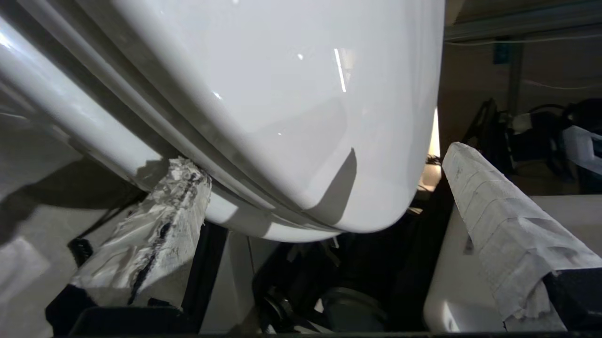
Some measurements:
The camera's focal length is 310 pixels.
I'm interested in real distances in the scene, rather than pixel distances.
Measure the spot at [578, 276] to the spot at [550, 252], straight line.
7 mm
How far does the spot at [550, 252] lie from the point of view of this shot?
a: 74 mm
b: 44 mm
a
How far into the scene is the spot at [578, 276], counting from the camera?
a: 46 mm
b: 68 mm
b
